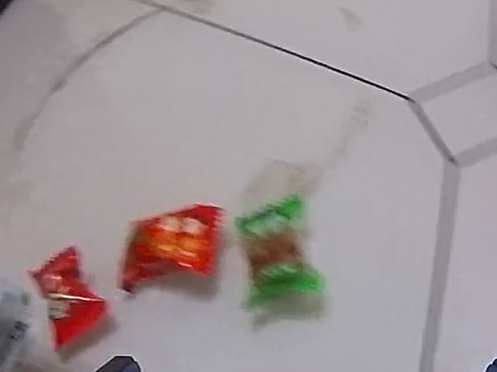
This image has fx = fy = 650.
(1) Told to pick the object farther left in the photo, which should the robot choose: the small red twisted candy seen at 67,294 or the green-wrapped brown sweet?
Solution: The small red twisted candy
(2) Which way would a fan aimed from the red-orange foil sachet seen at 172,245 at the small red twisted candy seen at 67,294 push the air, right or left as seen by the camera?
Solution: Left
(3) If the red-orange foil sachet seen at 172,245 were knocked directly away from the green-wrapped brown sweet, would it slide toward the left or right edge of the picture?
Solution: Left
